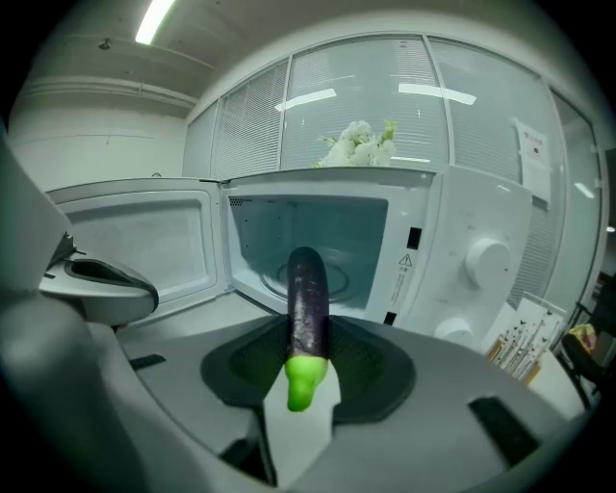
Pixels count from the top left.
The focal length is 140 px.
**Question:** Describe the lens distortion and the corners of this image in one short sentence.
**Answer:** The view is a strongly curved fisheye image with dark corners.

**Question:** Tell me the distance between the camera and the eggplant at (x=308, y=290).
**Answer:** 4.8 inches.

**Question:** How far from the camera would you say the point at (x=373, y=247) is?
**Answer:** 15.6 inches.

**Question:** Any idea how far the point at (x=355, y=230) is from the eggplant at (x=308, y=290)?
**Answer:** 13.4 inches.

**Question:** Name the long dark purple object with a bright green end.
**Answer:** an eggplant

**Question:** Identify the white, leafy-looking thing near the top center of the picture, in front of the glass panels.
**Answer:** white flowers with green parts

